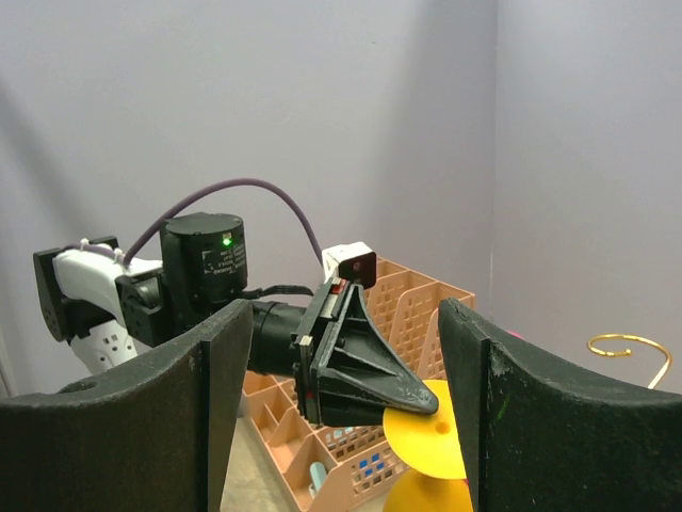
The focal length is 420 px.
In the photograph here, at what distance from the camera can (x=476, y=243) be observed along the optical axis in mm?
1032

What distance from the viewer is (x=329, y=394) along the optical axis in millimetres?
287

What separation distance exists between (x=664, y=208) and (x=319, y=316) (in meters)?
0.64

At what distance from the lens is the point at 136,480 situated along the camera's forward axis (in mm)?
70

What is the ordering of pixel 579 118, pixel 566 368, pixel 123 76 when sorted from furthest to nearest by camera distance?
pixel 579 118
pixel 123 76
pixel 566 368

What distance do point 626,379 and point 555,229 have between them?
31.3cm

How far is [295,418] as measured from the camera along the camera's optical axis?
2.328ft

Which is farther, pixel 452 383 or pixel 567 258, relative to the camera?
pixel 567 258

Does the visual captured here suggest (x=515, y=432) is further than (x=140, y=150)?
No

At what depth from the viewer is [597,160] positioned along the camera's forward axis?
0.74 m

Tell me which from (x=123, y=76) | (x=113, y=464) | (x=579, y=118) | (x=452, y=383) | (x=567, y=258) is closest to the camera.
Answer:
(x=113, y=464)

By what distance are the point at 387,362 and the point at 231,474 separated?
21.22 inches

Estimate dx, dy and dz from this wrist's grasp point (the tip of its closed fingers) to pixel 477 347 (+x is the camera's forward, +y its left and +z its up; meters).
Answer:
(-0.047, -0.033, -0.005)

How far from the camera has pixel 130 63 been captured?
67.9 centimetres

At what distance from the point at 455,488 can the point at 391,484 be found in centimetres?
43.4

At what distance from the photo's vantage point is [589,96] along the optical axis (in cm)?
73.3

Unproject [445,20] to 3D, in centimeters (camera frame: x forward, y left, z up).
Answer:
(85.4, -20.2, 49.6)

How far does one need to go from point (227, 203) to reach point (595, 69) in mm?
696

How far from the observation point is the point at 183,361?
0.296 feet

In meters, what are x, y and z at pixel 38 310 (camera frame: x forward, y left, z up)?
(0.712, 0.533, -0.085)

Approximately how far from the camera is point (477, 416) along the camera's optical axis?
0.343 ft

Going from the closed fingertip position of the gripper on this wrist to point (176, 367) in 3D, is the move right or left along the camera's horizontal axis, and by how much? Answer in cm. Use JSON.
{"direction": "left", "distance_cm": 3.5}

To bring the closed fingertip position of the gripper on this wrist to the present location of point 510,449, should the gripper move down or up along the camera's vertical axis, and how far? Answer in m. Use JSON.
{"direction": "down", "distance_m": 0.022}

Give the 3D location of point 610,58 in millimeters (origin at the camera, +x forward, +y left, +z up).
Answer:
(688, -436, 339)

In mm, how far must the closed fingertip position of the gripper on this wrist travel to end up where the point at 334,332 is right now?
156

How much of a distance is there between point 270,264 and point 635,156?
67.6 centimetres

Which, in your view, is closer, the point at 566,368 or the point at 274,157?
the point at 566,368
